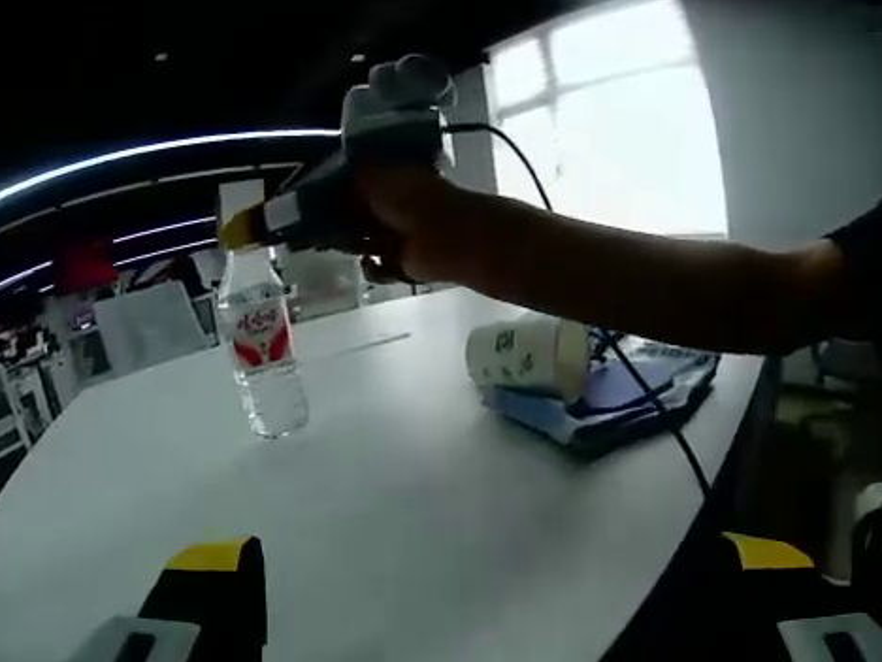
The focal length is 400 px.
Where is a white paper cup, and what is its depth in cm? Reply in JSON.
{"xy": [528, 353], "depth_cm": 28.7}
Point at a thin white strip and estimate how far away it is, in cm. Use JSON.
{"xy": [285, 132], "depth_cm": 354.2}
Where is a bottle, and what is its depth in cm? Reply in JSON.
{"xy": [251, 302], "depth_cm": 26.2}
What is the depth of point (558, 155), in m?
2.663
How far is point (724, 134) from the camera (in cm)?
182.3
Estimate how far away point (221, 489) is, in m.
0.236
